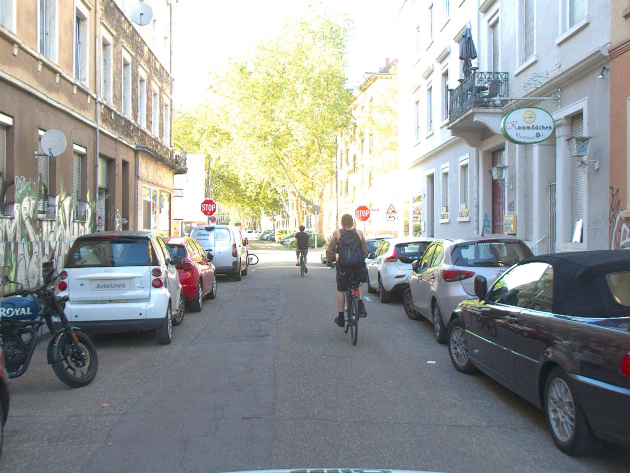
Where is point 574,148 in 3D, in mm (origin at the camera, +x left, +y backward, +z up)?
(-4979, -12250, 1610)

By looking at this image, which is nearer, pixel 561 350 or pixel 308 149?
pixel 561 350

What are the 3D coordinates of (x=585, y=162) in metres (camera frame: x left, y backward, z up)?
(-5.14, -12.15, 1.35)

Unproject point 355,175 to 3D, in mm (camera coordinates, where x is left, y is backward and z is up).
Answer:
(-4268, -67224, 6187)

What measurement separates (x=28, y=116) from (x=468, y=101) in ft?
37.5

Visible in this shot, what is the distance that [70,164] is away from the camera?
678 inches

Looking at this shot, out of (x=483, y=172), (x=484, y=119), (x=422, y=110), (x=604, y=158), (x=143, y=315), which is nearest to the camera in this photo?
(x=143, y=315)

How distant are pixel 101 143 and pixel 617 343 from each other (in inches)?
724

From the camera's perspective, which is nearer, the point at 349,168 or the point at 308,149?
the point at 308,149

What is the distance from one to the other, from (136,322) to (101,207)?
1419 cm

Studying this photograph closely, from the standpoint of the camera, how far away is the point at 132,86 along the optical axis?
23882 mm

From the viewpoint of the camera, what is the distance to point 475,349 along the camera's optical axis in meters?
6.97

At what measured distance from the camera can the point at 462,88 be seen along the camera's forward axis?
1841 centimetres

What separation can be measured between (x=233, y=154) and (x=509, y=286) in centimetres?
5610

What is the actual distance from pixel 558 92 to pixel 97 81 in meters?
13.3

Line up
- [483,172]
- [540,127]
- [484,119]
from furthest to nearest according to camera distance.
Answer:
1. [483,172]
2. [484,119]
3. [540,127]

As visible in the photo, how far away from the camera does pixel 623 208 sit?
11314 mm

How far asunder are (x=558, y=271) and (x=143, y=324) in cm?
561

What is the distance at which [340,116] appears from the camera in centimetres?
5442

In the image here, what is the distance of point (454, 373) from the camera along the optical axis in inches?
285

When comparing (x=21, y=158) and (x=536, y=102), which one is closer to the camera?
(x=21, y=158)

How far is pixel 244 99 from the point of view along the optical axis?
2226 inches

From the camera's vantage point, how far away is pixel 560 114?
1384 cm
